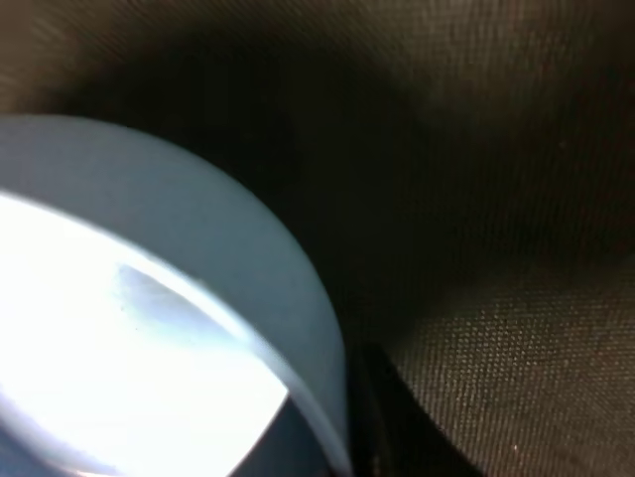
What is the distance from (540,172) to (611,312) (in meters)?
0.05

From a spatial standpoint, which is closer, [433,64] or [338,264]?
[433,64]

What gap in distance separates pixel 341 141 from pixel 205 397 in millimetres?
70

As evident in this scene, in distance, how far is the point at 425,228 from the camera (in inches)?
6.09

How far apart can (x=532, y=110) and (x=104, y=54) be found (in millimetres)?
98

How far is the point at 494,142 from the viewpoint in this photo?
143 mm

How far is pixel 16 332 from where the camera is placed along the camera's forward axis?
5.62 inches

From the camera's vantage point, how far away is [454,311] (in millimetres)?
166

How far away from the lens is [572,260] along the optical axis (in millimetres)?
157

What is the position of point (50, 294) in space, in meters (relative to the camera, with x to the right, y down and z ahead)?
(-0.061, 0.013, 0.138)

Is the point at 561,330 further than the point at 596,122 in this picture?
Yes

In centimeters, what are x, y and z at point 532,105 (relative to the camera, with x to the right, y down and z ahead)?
(4.9, -3.0, 13.9)

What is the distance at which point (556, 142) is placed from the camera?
0.14 meters

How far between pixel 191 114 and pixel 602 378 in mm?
134

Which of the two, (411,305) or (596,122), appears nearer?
(596,122)

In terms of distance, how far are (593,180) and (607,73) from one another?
26 millimetres

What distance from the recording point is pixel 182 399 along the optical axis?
0.15 m

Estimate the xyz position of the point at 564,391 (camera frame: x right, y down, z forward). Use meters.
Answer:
(0.072, 0.045, 0.177)

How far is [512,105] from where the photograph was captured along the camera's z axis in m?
0.14

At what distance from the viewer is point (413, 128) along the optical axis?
14.3 centimetres

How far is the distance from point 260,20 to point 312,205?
4.6 centimetres
